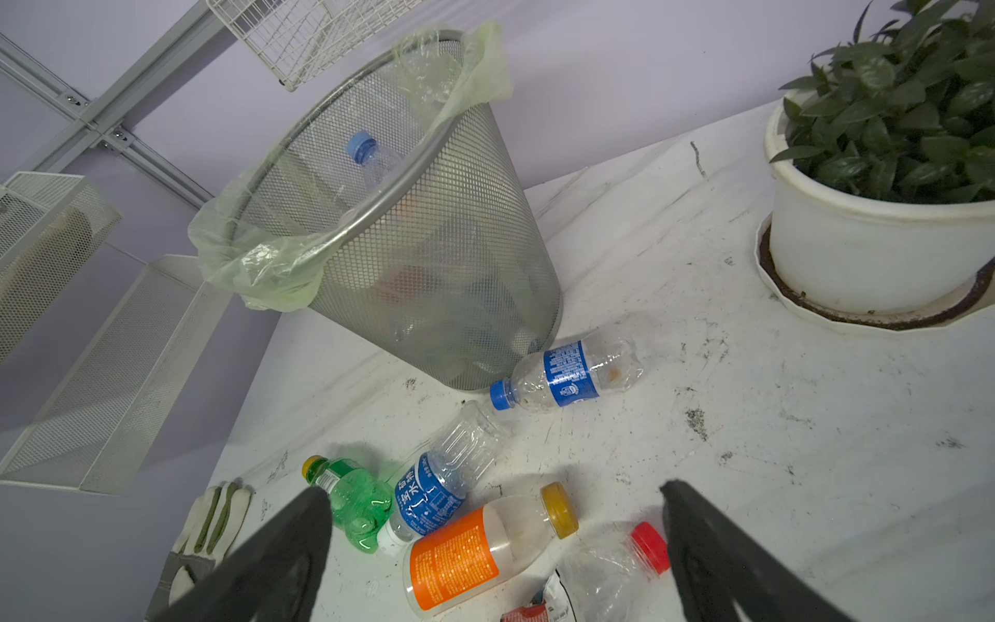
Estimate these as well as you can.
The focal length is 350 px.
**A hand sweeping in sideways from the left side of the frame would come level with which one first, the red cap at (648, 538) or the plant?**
the red cap

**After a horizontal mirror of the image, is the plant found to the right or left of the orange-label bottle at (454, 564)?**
left

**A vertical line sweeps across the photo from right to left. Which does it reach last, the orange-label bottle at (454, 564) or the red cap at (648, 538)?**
the orange-label bottle

